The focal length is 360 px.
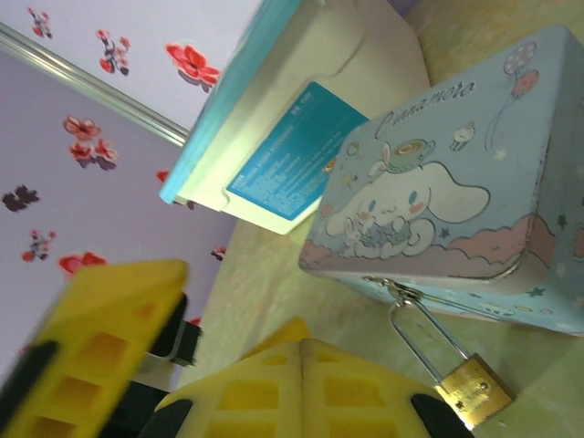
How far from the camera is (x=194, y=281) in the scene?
0.799 metres

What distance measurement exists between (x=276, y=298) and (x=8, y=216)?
1.831ft

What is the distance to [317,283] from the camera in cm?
38.8

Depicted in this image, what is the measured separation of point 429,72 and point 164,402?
41.9 cm

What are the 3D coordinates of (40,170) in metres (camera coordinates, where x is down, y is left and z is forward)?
(-0.100, 0.513, 0.710)

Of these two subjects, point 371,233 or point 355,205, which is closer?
point 371,233

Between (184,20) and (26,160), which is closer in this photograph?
(184,20)

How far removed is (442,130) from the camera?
0.199 m

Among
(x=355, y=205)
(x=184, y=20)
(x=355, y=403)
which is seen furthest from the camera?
(x=184, y=20)

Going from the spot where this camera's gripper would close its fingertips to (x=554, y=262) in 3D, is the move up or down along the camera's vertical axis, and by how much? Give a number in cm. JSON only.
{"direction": "up", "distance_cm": 2.0}

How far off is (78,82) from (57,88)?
0.046m

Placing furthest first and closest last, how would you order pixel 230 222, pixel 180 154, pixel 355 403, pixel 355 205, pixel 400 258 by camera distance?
1. pixel 230 222
2. pixel 180 154
3. pixel 355 205
4. pixel 400 258
5. pixel 355 403

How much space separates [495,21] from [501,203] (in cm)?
27.9

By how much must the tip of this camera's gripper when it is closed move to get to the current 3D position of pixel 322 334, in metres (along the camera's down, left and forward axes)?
(0.072, -0.025, 0.243)

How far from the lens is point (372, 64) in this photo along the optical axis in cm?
31.0

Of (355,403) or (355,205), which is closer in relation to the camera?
(355,403)

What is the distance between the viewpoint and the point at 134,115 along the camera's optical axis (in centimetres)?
83.6

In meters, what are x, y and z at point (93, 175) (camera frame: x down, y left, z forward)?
(-0.095, 0.433, 0.760)

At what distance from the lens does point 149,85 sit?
2.585 ft

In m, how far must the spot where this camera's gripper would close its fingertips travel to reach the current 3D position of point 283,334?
0.039

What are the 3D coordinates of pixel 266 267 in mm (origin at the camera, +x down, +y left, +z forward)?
(72, 41, 529)

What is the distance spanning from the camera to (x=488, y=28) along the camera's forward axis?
1.100 feet

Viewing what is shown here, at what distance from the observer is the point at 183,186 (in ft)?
1.402

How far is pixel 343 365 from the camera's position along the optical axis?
2.98 inches

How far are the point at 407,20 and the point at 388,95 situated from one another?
0.260 meters

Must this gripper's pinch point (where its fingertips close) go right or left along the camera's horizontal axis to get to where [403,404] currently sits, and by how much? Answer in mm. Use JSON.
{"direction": "right", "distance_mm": 17}

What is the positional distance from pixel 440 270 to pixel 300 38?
0.222 m
